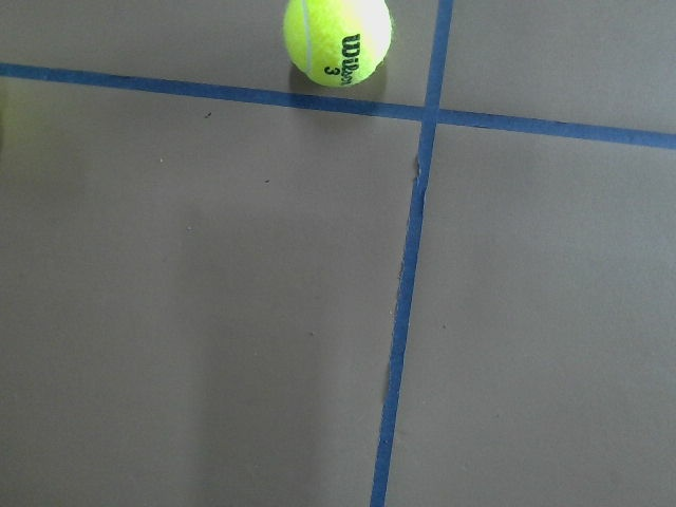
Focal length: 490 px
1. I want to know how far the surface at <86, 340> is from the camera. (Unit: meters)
0.368 meters.
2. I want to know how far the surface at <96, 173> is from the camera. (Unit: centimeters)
36.6 centimeters.
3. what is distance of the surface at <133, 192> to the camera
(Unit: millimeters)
364 millimeters.
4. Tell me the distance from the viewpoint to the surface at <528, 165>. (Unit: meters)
0.341 meters.
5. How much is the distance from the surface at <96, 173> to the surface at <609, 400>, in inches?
15.9 inches.
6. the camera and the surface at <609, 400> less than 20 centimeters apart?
No.
